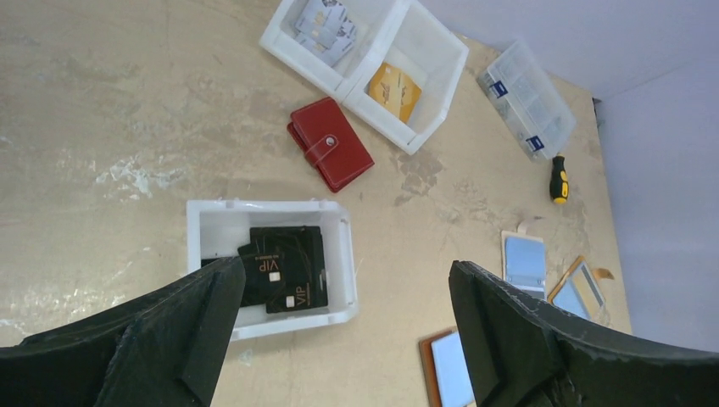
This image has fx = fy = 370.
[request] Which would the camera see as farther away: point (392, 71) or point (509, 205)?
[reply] point (509, 205)
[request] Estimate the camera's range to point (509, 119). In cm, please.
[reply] 65.8
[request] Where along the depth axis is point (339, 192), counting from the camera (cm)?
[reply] 47.1
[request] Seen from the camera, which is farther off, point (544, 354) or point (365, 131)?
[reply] point (365, 131)
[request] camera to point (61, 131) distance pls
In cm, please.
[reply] 34.0
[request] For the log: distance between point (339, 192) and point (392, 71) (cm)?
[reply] 21.4
